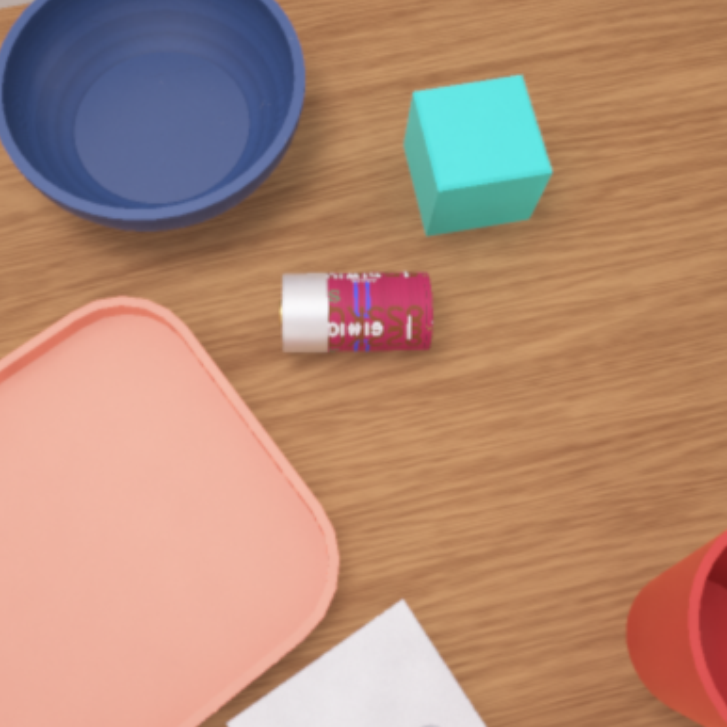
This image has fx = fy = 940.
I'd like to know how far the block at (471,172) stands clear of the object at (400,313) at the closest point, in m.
0.025
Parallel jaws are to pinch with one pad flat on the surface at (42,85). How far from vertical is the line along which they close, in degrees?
54
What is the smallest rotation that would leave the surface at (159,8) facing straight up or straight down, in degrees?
55
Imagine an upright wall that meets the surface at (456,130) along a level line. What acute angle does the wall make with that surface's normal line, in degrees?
0
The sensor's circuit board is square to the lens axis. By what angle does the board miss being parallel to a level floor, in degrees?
17
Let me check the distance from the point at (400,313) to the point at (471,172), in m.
0.065
